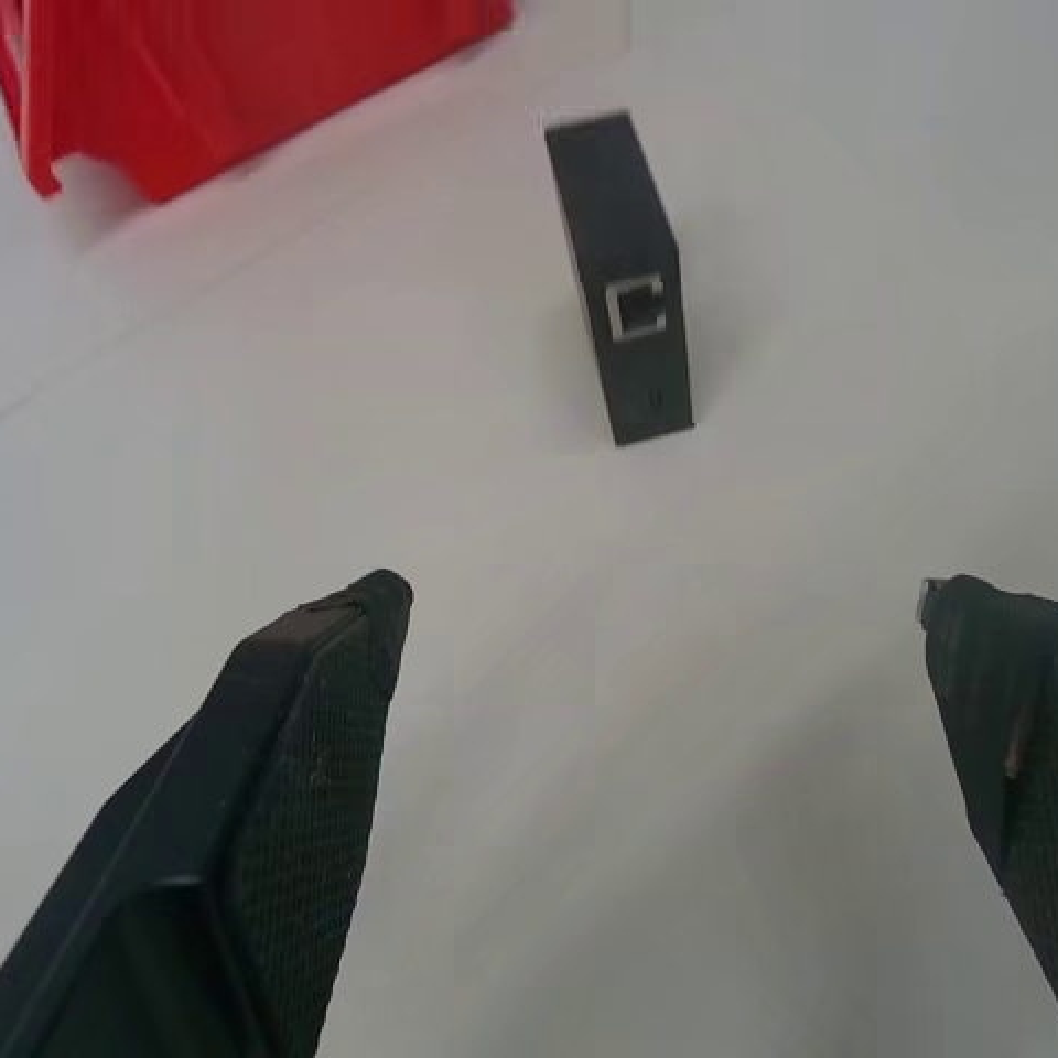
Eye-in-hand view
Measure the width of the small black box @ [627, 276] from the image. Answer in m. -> Around 0.019 m
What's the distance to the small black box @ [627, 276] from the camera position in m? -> Around 0.163 m
